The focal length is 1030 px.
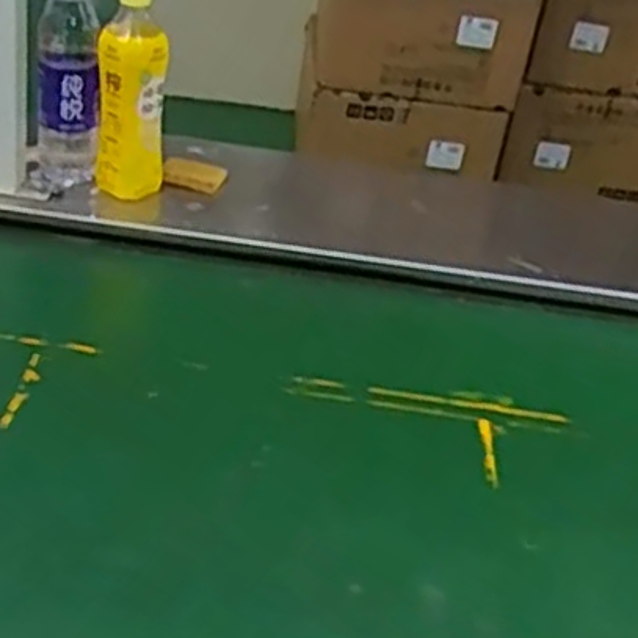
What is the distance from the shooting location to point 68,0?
3.208 ft

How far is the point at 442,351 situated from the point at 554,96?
6.529ft

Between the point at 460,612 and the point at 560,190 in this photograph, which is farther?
the point at 560,190

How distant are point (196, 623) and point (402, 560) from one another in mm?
152

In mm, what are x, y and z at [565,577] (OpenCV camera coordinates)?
(166, 176, 724)

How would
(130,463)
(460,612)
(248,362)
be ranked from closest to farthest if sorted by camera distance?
(460,612), (130,463), (248,362)

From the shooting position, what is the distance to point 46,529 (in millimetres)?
686

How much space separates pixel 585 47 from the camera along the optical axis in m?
2.705

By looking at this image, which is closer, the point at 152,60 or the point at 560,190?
the point at 152,60

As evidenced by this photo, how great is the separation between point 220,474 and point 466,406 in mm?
230

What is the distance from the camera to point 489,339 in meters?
0.946

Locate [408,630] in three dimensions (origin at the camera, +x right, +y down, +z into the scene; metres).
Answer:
(0.055, 0.197, 0.663)

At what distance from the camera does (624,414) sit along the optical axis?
0.895 metres

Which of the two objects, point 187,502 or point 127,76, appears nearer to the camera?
point 187,502

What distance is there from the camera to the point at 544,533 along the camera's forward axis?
76.0 cm

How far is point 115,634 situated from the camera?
627mm

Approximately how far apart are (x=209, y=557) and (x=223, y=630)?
6.3cm

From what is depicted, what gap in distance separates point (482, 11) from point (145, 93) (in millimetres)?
1588

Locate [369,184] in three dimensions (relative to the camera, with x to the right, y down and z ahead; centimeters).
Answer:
(8.1, -22.3, 171.2)

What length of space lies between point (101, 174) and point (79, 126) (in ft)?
0.179

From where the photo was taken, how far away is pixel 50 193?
103.6 cm

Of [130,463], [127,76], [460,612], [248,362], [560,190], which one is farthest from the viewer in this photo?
[560,190]

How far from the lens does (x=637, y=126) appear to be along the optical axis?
282.4 centimetres
